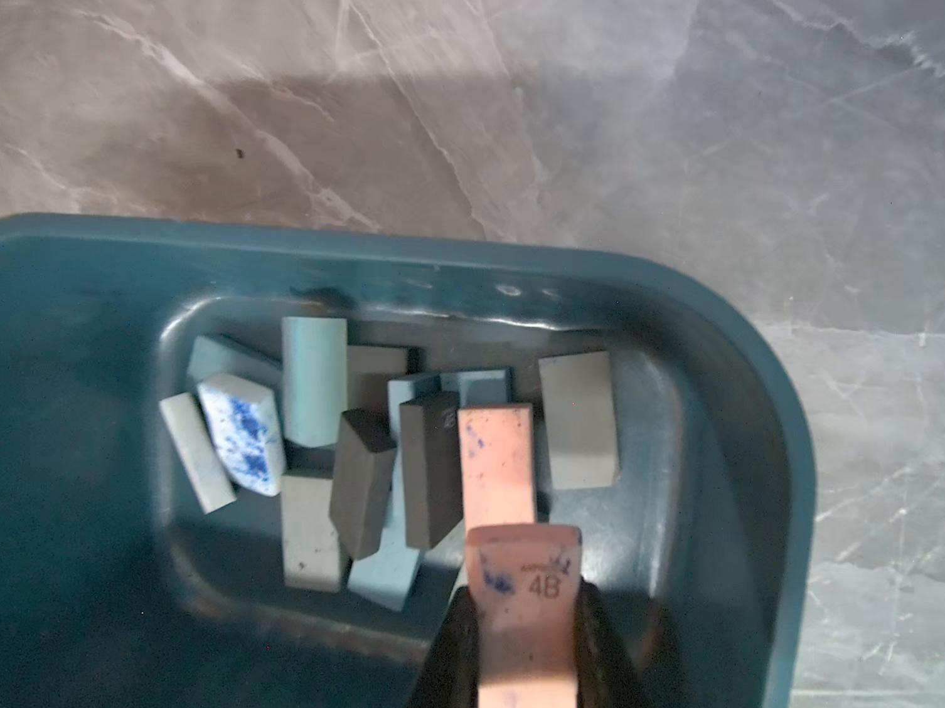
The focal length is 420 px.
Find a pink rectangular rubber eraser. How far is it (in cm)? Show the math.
Location: (494, 427)
Edges: (462, 469), (533, 466)
Size in the image = √((533 - 462)² + (469 - 466)²) = 71 px
Actual size ≈ 2.4 cm
Distance = focal length × actual size / size in the image = 420 × 2.4 / 71 = 14.2 cm
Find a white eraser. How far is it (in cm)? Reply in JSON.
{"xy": [238, 403], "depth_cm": 14.7}
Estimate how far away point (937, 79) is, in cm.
13.2
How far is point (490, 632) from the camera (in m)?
0.085
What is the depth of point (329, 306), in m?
0.165
